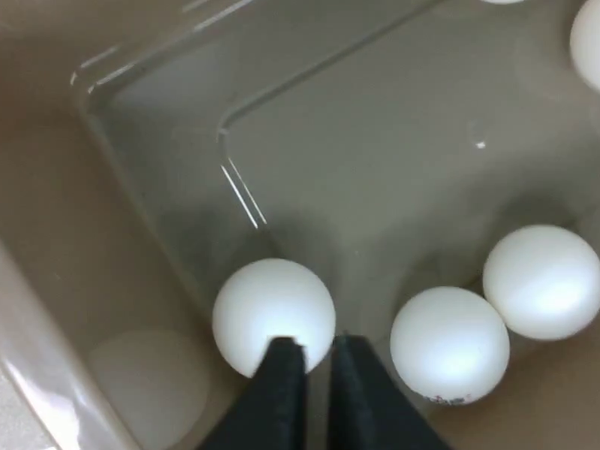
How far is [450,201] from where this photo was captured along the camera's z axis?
242 mm

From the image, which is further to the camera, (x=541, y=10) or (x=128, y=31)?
(x=541, y=10)

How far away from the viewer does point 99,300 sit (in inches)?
6.49

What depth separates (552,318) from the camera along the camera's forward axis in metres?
0.22

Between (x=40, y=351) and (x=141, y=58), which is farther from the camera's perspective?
(x=141, y=58)

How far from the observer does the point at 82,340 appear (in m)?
0.15

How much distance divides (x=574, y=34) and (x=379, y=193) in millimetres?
85

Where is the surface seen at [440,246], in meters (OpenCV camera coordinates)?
(0.050, 0.008, 0.243)

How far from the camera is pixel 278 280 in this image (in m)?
0.20

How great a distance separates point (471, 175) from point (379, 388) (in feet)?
0.53

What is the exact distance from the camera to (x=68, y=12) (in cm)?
17.0

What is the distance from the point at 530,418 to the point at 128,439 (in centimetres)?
14.6

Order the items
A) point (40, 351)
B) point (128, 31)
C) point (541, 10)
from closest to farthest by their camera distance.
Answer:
point (40, 351)
point (128, 31)
point (541, 10)

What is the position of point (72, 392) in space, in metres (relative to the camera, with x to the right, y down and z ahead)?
(-0.046, 0.034, 0.139)

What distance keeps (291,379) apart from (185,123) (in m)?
0.14

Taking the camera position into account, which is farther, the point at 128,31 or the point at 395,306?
the point at 395,306

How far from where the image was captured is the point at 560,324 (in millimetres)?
222

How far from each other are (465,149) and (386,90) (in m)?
0.04

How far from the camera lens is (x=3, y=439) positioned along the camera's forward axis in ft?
0.75

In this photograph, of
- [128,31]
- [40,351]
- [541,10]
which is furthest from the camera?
[541,10]

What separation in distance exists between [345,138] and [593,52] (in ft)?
0.27

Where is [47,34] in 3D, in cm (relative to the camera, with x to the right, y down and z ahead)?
(-6.5, -4.9, 17.5)

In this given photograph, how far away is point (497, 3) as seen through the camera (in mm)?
237
